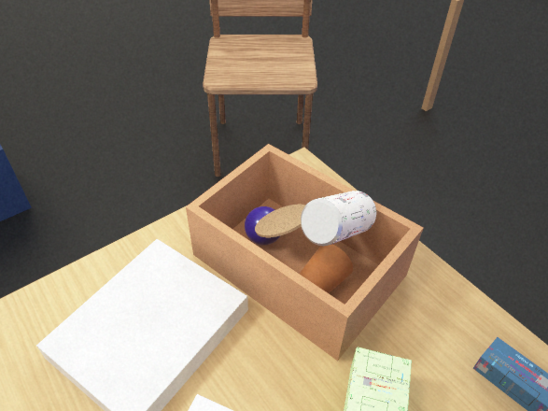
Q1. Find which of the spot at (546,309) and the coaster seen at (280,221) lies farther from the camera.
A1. the spot at (546,309)

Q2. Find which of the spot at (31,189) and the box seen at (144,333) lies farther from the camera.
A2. the spot at (31,189)

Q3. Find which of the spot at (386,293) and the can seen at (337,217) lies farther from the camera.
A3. the spot at (386,293)

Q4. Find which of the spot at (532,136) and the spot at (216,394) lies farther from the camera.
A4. the spot at (532,136)

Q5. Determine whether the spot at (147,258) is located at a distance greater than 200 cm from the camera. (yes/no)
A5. no

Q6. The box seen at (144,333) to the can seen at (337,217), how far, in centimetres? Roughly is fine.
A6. about 32 cm

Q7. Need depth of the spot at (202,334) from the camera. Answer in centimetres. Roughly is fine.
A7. about 71 cm

